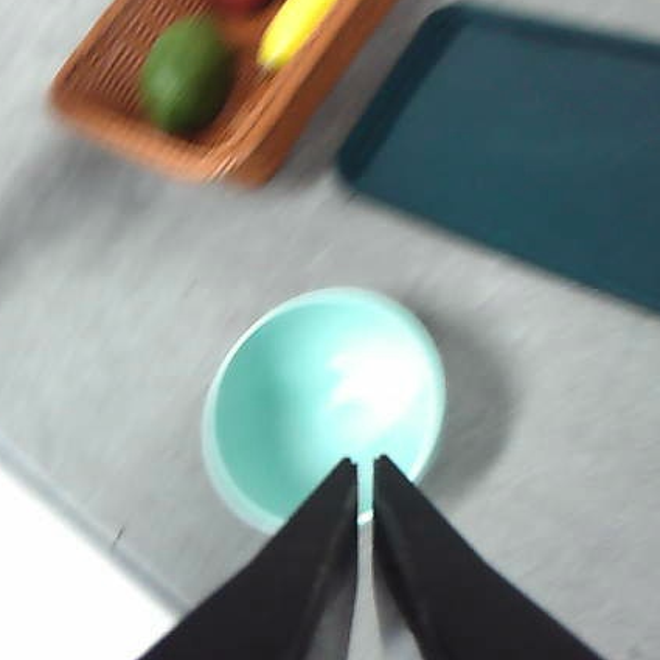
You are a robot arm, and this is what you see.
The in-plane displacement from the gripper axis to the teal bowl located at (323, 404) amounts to 22 mm left and 118 mm down.
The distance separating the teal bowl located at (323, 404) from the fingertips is 269 mm.
